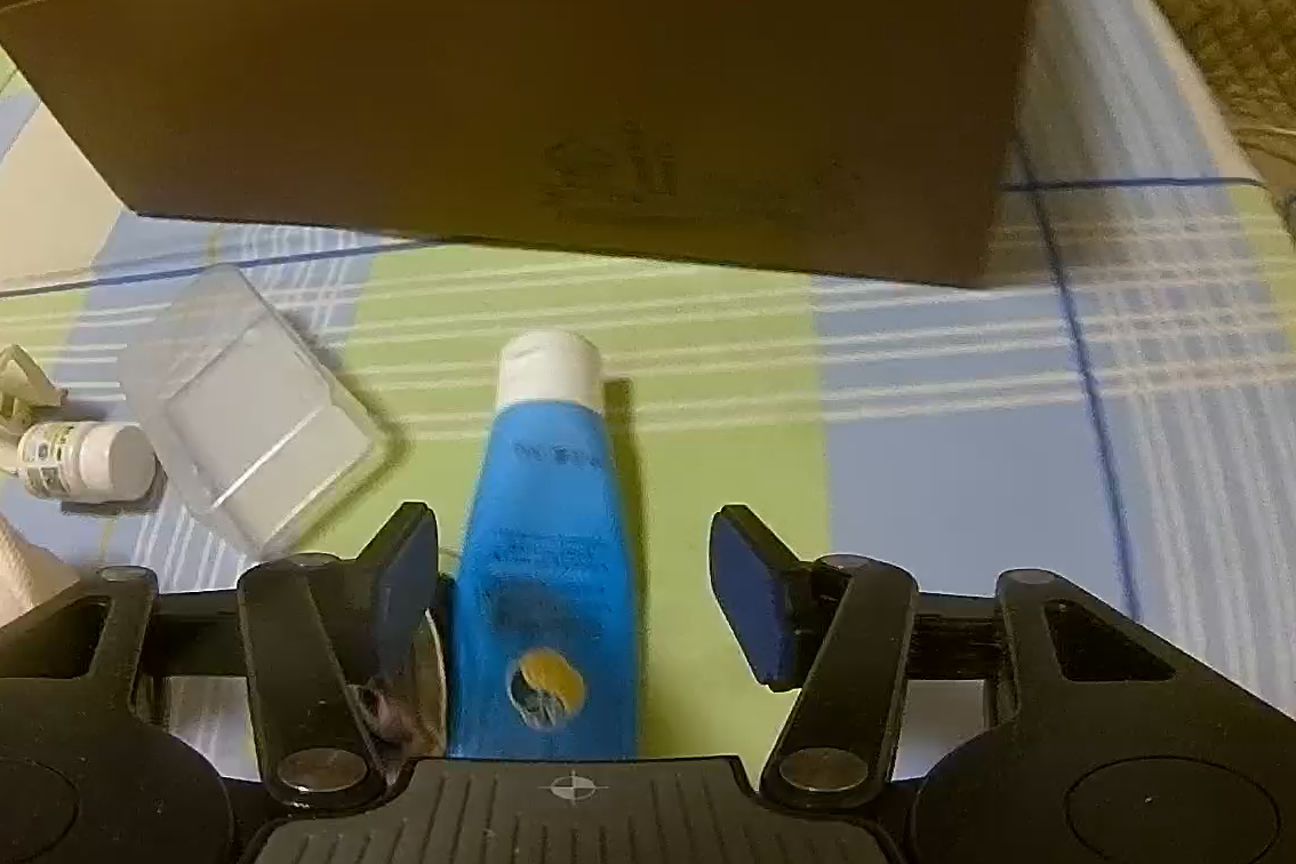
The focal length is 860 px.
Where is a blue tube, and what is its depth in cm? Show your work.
Pixel: (543, 535)
Edge pixels: (461, 544), (636, 545)
Size in pixels = √((636 − 461)² + (545 − 544)²) = 175 px
Physical size ≈ 4.0 cm
Distance from the camera = focal length × physical size ÷ size in pixels = 860 × 4.0 ÷ 175 = 19.7 cm
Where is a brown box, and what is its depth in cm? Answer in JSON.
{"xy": [552, 78], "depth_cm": 20.7}
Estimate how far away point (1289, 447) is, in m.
0.17
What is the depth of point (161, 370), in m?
0.28
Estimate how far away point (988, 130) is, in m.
0.18
